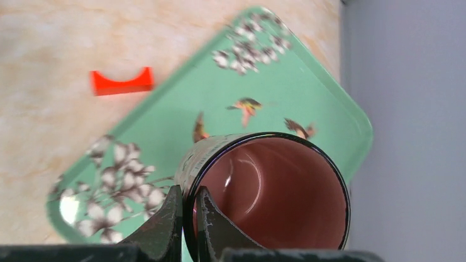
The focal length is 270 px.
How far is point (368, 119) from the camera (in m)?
0.48
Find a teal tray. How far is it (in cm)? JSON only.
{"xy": [253, 73], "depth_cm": 42.8}
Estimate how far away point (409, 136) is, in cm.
40.9
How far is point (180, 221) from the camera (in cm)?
9.3
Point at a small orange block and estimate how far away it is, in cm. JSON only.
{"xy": [107, 87], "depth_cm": 34.1}
